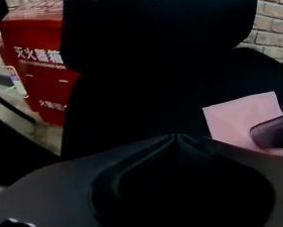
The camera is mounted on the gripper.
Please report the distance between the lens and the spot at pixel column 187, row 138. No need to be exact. About 10cm.
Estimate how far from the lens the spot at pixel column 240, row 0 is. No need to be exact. About 24cm.
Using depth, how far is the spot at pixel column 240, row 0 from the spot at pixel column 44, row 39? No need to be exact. About 55cm.
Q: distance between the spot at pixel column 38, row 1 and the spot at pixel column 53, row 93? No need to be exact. About 38cm.
